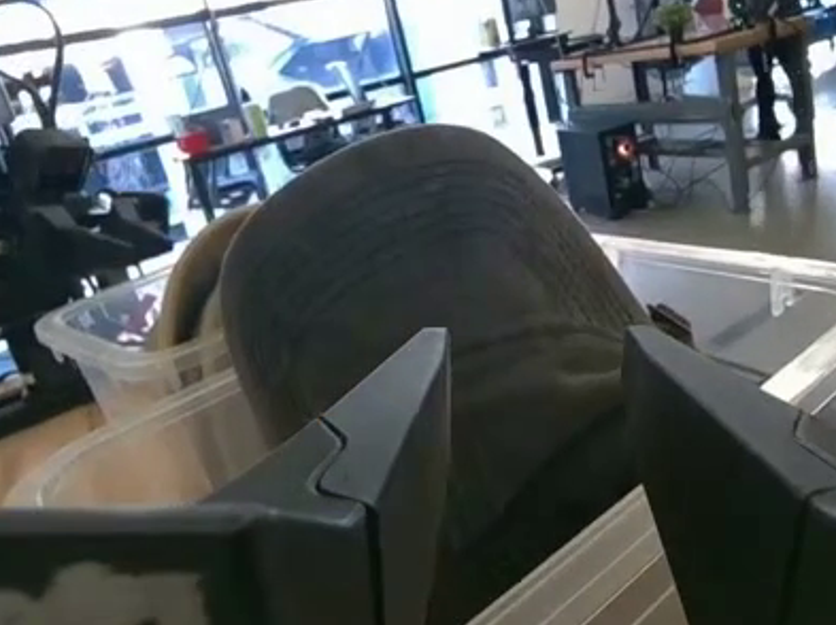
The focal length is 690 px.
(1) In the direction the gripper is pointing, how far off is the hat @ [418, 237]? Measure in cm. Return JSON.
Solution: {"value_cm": 12.1}
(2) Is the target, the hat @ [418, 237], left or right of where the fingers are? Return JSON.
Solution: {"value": "left"}
